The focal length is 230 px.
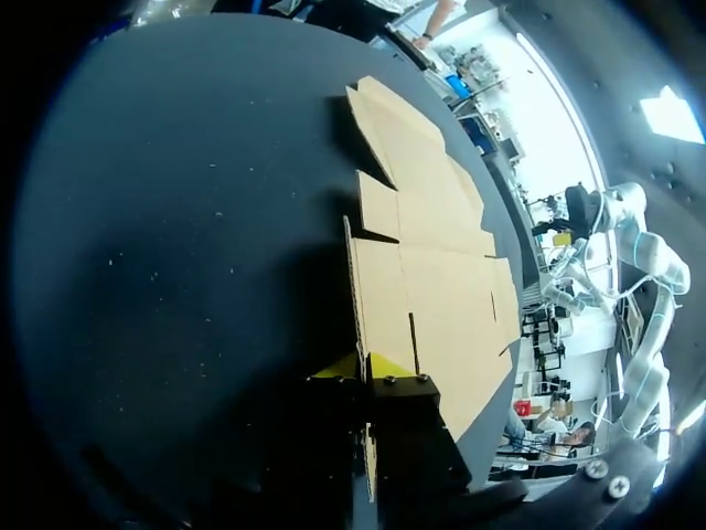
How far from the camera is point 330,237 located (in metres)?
0.127

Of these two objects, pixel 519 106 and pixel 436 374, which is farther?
pixel 519 106

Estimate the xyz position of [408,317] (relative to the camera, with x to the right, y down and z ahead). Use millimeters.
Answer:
(30, 29, 148)

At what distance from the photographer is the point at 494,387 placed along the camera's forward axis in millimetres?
239

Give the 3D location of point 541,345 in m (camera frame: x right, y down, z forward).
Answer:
(3.928, 1.596, 3.813)

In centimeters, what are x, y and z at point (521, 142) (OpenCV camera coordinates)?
(285.9, -233.3, 296.9)

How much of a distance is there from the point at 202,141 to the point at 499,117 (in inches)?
185.32

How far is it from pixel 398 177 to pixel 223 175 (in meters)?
0.140

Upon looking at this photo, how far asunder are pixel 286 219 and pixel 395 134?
166mm

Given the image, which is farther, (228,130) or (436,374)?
(436,374)

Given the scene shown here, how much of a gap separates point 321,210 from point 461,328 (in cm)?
16.0

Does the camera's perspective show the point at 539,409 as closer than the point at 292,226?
No

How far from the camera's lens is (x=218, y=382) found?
0.071m

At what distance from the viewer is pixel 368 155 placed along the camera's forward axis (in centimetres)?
17.5

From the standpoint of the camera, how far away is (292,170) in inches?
4.71

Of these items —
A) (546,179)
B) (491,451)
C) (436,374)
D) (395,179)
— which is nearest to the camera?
(436,374)

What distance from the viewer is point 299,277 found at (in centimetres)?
10.8

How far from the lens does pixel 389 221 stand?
154 millimetres

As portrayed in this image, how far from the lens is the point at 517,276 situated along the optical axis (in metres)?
0.482

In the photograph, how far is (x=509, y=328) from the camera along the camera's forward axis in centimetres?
30.4

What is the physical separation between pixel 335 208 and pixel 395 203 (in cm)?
5.1

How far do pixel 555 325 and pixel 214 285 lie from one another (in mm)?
2371

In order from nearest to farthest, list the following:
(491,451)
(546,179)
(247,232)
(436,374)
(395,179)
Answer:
(247,232) → (436,374) → (395,179) → (491,451) → (546,179)
